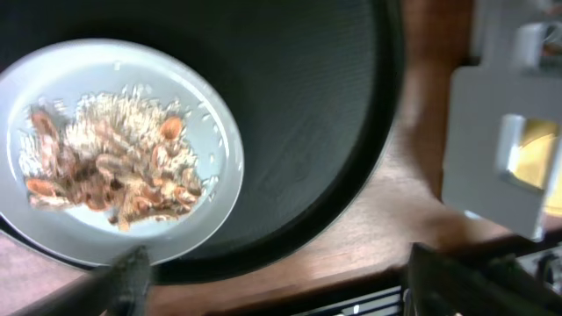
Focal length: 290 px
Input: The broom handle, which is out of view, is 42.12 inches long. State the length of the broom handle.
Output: The broom handle is 42.12 inches long.
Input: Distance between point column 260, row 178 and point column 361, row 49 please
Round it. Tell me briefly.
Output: The distance is about 6 in.
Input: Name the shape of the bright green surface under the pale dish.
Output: The surface under the pale dish is black, not green, and it is round.
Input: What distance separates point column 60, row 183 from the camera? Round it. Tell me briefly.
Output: Around 9 in.
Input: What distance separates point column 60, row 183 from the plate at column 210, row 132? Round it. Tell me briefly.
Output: Close to 5 in.
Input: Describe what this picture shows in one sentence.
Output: A pale, round dish holding a pile of brown and whitish bits sits on a round black surface on a wooden table, with a grey object with a yellow patch at the right and dark gripper parts along the bottom.
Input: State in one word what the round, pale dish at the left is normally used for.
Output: Holding
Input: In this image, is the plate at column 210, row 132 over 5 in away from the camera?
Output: Yes.
